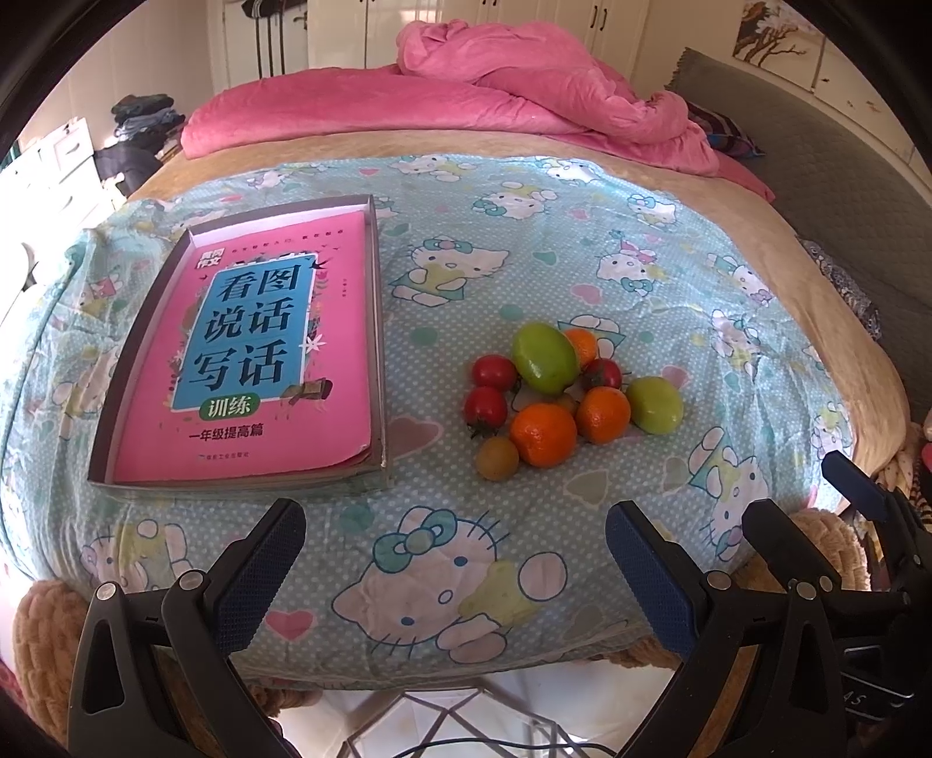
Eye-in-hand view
- I'm trying to tell which is farther from the camera, the blue cartoon-cat sheet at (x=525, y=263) or the small brownish fruit.
- the blue cartoon-cat sheet
- Which is nearer in depth, the pink duvet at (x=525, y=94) or the orange?
- the orange
- Tell me the distance from the viewpoint to the pink book.
- 24.0 centimeters
- Report the depth value at the shallow tray.
- 23.8 centimeters
- Determine whether the small brownish fruit is narrower than 1.1 centimeters. (yes/no)
- no
